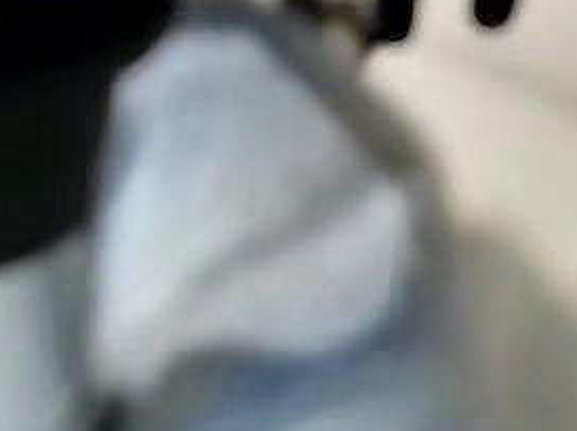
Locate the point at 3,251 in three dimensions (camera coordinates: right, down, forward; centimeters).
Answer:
(-3.3, 0.4, 8.2)

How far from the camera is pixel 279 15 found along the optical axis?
9.6 cm

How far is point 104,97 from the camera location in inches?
2.71

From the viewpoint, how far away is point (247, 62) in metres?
0.10

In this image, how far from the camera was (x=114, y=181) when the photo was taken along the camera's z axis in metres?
0.10

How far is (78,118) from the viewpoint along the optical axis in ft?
0.23

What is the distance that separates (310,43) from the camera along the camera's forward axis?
9.7 centimetres

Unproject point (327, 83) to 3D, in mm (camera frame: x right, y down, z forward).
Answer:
(6, -20, 98)

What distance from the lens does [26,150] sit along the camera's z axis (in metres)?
0.07

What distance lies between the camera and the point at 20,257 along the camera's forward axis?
0.275ft

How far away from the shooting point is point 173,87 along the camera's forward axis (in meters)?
0.10

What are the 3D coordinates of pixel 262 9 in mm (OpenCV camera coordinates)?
(-4, -30, 95)
